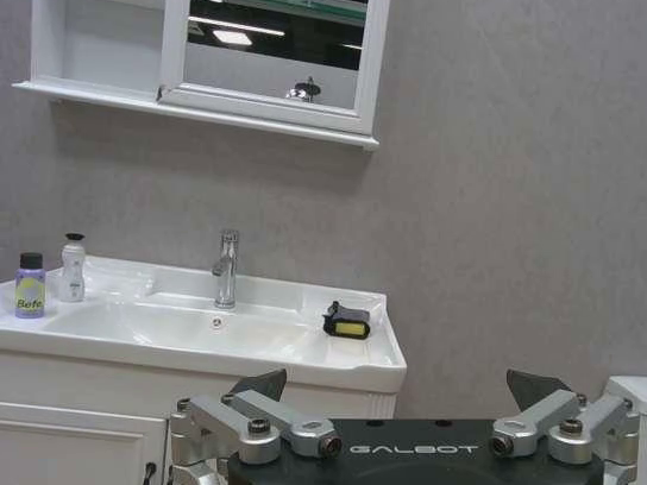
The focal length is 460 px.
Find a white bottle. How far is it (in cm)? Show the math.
Location: (73, 256)
Edges: (71, 301), (73, 233)
Size in the image = sqrt((73 - 71)**2 + (301 - 233)**2) = 68 px
Actual size ~ 14.7 cm
Distance from the camera = focal length * actual size / size in the image = 460 * 14.7 / 68 = 99.4 cm
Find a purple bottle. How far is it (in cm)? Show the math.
Location: (30, 277)
Edges: (30, 252), (30, 317)
Size in the image = 317 - 252 = 65 px
Actual size ~ 12.1 cm
Distance from the camera = focal length * actual size / size in the image = 460 * 12.1 / 65 = 85.6 cm
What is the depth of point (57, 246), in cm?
112.0
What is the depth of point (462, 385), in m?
1.271
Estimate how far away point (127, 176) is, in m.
1.103
